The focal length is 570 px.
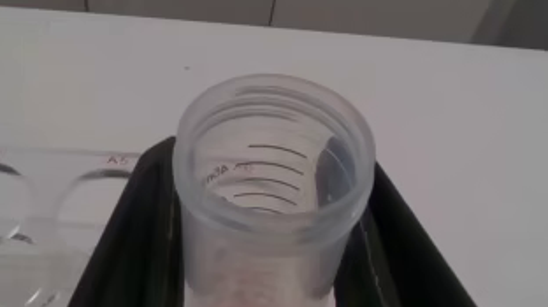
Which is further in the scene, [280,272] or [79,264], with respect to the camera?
[79,264]

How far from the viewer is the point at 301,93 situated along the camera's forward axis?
0.108 metres

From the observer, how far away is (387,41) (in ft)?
1.106

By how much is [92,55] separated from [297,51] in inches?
4.41

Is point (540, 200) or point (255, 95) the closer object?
point (255, 95)

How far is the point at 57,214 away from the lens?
14.2cm

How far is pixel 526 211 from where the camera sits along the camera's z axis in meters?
0.269

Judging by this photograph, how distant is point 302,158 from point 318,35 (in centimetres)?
22.9

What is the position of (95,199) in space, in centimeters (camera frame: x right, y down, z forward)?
(-4.8, 1.2, 14.7)

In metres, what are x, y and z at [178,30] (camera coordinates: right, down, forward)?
(-0.055, -0.069, 0.319)

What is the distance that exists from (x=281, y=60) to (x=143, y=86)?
0.078 m

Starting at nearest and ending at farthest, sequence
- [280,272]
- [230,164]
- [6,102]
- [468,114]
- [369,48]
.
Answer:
[280,272], [230,164], [6,102], [468,114], [369,48]

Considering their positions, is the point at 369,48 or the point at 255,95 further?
the point at 369,48

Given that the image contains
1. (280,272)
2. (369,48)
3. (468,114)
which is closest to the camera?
(280,272)

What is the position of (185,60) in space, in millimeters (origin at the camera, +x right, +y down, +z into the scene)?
(-48, -49, 303)

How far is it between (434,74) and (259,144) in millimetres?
231

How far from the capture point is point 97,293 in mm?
79

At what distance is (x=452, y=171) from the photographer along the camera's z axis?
278mm

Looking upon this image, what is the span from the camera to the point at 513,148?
296 mm

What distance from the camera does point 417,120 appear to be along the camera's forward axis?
0.298 metres

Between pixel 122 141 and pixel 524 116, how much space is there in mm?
207

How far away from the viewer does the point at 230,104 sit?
10.8 cm

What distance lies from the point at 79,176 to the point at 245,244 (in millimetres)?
78
